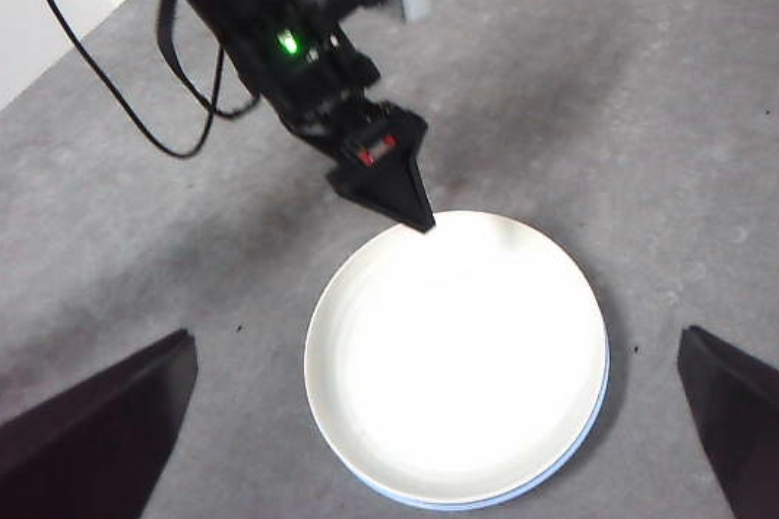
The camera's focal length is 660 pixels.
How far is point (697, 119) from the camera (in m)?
0.55
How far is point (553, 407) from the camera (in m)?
0.43
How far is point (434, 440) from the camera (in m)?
0.43
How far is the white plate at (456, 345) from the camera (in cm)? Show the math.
Real span ≈ 20.0 cm
Edges: (311, 403), (602, 320)
Apparent span = sqrt((602 - 311)^2 + (403 - 320)^2) = 303 px
Depth = focal length * real span / apparent span = 660 * 20.0 / 303 = 43.6 cm
